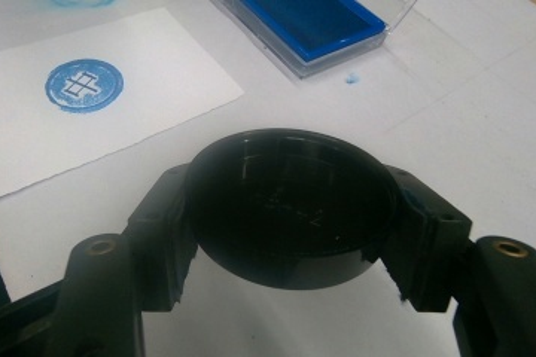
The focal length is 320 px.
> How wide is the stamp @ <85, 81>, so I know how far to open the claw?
4.3 cm
